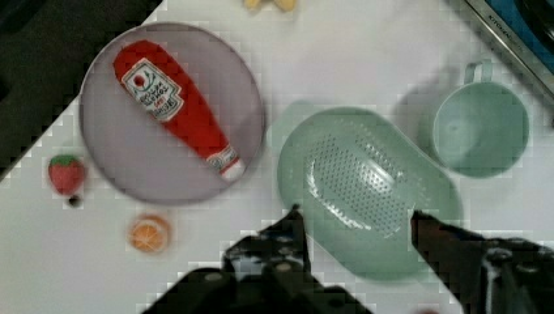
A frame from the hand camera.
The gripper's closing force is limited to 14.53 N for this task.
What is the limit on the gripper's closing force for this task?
14.53 N
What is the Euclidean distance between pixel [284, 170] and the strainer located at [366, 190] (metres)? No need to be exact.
0.11 metres
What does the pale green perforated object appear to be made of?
It appears to be made of plastic.
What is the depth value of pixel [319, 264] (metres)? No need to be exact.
0.58 metres
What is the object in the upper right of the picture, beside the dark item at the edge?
A pale green cup
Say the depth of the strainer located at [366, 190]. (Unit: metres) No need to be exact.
0.53 metres
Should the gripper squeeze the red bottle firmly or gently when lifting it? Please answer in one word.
Gently
